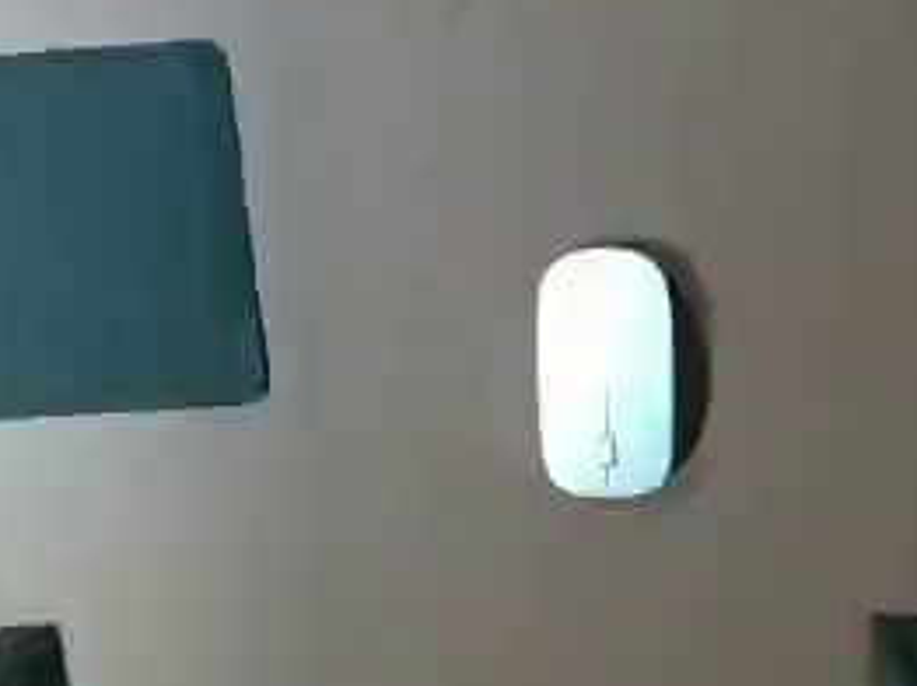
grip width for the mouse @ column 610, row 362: 5.8 centimetres
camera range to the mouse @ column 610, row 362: 57.9 centimetres
